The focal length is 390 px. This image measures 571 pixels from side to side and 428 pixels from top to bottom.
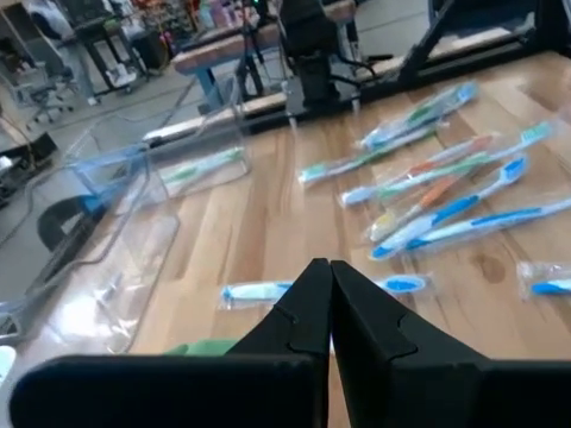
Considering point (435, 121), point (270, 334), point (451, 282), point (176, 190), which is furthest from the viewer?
point (176, 190)

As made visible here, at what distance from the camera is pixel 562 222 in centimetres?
35.3

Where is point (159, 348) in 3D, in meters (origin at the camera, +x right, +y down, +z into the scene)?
(-0.125, 0.135, 0.385)

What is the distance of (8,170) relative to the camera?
12.517ft

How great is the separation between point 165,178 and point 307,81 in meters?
0.311

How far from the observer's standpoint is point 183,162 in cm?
75.6

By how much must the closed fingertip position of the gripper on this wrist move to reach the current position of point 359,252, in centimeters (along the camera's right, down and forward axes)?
(6.6, 2.1, 30.0)

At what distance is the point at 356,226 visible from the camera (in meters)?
0.447

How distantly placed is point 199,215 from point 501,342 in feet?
1.413

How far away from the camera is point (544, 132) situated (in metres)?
0.443

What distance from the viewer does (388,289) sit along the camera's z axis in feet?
1.153

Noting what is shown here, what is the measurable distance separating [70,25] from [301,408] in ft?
17.732

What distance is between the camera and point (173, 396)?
35 millimetres

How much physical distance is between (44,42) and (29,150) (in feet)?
4.345

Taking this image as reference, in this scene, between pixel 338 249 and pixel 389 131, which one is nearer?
pixel 338 249

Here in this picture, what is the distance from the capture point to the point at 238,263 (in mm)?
459

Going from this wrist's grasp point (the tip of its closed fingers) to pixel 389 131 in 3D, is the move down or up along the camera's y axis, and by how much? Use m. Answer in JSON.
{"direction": "up", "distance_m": 0.152}

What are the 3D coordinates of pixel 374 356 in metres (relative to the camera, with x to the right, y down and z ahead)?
(0.015, 0.024, 0.065)

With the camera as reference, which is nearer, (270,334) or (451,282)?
(270,334)

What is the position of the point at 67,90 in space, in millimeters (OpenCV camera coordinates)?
(-2583, -1457, 4607)

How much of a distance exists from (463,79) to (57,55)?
5000 millimetres

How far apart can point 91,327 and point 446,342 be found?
46.6 cm

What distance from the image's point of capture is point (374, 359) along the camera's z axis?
0.065 metres

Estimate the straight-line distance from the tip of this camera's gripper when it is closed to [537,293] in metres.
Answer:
0.276

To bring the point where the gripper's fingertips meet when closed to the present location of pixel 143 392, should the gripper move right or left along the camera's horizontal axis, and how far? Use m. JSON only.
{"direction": "left", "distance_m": 0.026}

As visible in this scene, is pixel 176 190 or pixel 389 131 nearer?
pixel 389 131

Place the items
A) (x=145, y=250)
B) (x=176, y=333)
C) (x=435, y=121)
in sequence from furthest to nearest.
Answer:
(x=435, y=121)
(x=145, y=250)
(x=176, y=333)
